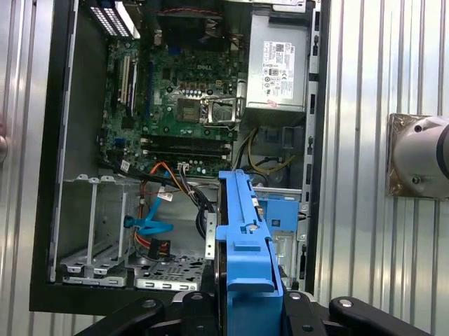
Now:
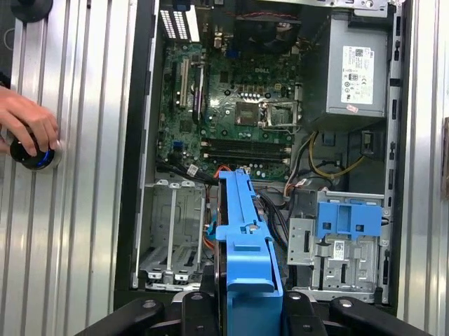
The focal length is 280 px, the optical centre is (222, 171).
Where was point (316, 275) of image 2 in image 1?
hidden
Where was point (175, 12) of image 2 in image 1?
[106, 9]
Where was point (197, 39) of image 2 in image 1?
[138, 36]
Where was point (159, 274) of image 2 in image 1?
[78, 268]
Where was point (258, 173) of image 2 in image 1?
[198, 169]
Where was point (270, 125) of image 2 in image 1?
[211, 122]
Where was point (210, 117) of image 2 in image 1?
[152, 114]
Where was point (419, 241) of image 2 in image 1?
[364, 238]
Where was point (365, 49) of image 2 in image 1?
[286, 44]
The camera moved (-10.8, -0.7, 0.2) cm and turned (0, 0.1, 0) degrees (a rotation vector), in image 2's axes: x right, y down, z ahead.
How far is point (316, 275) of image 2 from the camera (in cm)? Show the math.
Same point in image 1: hidden, so can't triangulate
Estimated depth ≈ 35.9 cm
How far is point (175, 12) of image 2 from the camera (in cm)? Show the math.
Same point in image 1: (106, 9)
Lens distortion: small
Without the rotation = (106, 9) rotated by (0, -0.1, 0) degrees = (105, 9)
Parallax in x = 105 − 175 = -70 px
Pixels from centre = 105 − 222 = -117 px
Depth = (focal length × move right − pixels from centre × move ahead) / parallax = (280 × (-10.8) − (-117) × 0.2) / (-70) = (-3024 − (-23.4)) / (-70) = -3000.6 / (-70) = 42.9 cm
